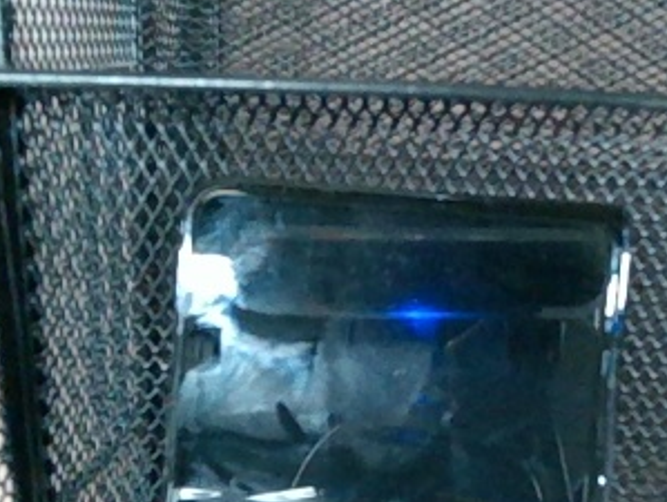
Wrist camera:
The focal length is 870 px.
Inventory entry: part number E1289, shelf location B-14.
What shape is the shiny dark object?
It looks like a flat rectangle with a rounded upper left corner.
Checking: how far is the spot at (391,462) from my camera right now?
around 140 millimetres
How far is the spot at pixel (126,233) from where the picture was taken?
around 186 millimetres
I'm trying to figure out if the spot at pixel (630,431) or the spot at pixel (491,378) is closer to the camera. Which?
the spot at pixel (491,378)
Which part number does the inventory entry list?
The part number listed is E1289.
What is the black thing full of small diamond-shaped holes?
It is metal mesh, like the sides of a wire basket or desk organizer.
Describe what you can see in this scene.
A glossy dark object with bright reflections and a glowing blue spot sits in front of black wire mesh. A dark bar runs across the upper part of the view, and a pinkish-brown surface shows through the holes in the mesh.
